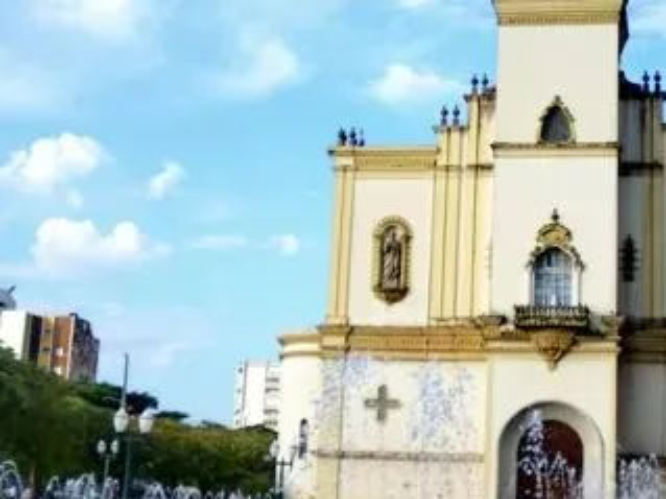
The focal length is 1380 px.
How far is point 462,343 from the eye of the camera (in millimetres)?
43823

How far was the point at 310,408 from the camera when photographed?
45913 millimetres

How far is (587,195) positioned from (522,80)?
4.24 m

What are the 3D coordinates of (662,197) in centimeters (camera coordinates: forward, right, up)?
(4398, 1072, 167)

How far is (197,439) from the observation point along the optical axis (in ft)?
244

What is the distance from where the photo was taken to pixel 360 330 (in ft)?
147

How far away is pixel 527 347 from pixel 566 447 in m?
3.26

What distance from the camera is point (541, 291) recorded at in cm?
4193

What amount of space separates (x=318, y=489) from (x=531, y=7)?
16.6m

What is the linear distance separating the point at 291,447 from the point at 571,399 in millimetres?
9001

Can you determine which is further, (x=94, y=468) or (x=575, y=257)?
(x=94, y=468)

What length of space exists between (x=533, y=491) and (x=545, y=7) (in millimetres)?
15015

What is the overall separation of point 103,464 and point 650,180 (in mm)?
34430

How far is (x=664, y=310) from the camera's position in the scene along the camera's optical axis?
43319 millimetres

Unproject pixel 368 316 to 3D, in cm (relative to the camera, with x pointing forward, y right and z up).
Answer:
(4546, 120, -216)

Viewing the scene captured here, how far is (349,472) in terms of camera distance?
4374 cm

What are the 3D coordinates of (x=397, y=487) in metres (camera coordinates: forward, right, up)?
(43.11, 2.05, -7.29)

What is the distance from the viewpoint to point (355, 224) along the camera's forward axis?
46102mm

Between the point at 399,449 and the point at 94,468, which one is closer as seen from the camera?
the point at 399,449

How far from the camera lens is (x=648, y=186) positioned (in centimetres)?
4426
